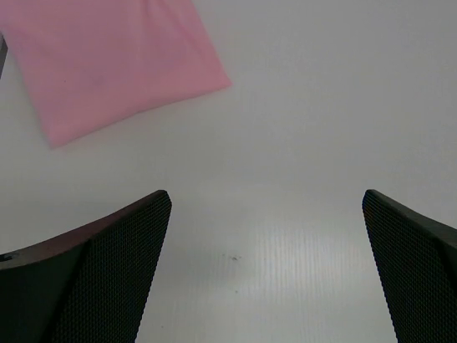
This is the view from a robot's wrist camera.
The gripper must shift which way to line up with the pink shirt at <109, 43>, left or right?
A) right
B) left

B) left

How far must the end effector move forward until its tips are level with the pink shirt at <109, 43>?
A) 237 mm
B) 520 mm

A) 237 mm

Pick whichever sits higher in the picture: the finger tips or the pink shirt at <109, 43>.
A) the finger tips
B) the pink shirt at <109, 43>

B) the pink shirt at <109, 43>

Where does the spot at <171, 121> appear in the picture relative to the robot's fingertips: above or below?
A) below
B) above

B) above

